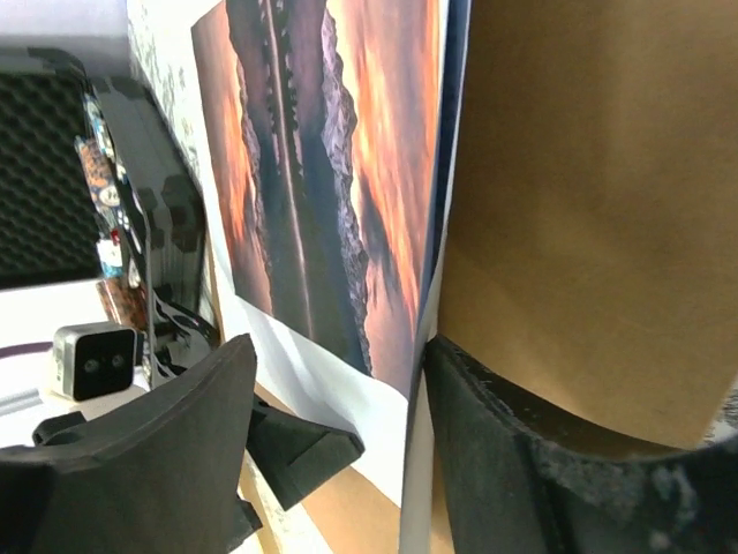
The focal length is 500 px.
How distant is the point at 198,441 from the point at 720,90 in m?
0.13

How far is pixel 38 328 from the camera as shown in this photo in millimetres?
832

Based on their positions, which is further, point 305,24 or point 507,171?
point 305,24

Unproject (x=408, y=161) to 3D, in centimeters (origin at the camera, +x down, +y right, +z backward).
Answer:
(-4.2, 1.4, -18.2)

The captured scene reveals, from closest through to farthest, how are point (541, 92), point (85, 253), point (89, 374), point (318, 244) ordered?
point (541, 92)
point (318, 244)
point (89, 374)
point (85, 253)

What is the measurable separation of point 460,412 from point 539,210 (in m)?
0.07

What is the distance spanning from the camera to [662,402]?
0.435 feet

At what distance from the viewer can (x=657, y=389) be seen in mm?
133

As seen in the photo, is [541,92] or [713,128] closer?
[713,128]

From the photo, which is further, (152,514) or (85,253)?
(85,253)

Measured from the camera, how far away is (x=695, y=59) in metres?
0.11

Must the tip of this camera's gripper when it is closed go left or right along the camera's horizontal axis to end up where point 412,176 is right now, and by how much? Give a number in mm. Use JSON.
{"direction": "right", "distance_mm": 25}

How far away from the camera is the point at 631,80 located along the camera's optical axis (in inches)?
4.78

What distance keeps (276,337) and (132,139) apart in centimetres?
24.1

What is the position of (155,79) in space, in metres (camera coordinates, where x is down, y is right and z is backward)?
(-0.189, -0.205, -0.466)

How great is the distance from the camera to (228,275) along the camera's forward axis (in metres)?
0.41

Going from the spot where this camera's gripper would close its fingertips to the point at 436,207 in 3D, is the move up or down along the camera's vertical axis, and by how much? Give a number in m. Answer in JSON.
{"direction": "up", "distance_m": 0.044}

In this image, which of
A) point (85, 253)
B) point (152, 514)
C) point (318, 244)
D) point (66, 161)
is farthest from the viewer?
point (85, 253)

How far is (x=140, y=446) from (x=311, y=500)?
334 mm

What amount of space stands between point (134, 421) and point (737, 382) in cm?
12.9

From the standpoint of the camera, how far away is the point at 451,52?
15.6 centimetres

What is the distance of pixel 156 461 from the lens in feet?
0.23

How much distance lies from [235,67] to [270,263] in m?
0.12

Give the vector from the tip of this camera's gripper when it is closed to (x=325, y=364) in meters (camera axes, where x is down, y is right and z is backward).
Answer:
(0.031, -0.016, -0.140)

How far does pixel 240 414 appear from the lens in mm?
124

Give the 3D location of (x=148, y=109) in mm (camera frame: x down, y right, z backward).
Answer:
(-162, -213, -468)

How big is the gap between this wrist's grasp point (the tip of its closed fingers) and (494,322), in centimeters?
5.9
